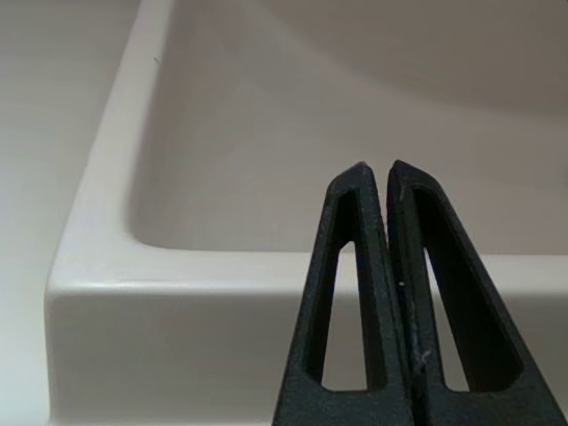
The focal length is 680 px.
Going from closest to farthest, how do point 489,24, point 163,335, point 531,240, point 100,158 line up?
point 163,335
point 100,158
point 531,240
point 489,24

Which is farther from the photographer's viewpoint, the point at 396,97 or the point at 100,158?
the point at 396,97

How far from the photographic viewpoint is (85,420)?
0.645 feet

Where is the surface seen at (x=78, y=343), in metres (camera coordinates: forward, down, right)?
(0.179, 0.034, -0.054)

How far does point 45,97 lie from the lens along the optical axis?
34.3 centimetres

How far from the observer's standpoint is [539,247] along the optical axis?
0.378 metres

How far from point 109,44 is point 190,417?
0.834 feet

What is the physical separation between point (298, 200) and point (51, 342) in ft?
0.585

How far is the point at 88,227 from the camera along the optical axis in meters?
0.184

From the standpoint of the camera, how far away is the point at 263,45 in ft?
1.426

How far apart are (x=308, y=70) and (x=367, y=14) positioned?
0.177 feet

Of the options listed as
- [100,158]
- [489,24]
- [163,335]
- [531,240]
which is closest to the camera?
[163,335]

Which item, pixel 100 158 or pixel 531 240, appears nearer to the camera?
pixel 100 158

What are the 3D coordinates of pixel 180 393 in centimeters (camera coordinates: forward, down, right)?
(19.3, 5.1, -2.9)

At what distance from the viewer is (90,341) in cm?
17.9

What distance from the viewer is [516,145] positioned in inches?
17.99

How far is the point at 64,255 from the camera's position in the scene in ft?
0.580

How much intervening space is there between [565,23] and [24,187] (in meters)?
0.367

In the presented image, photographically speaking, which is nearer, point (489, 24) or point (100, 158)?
point (100, 158)

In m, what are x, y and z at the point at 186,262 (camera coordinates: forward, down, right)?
(0.178, 0.013, -0.026)

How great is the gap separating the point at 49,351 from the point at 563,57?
16.20 inches

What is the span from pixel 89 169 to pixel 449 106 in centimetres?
33.1

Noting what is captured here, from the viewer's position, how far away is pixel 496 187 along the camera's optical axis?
0.420m
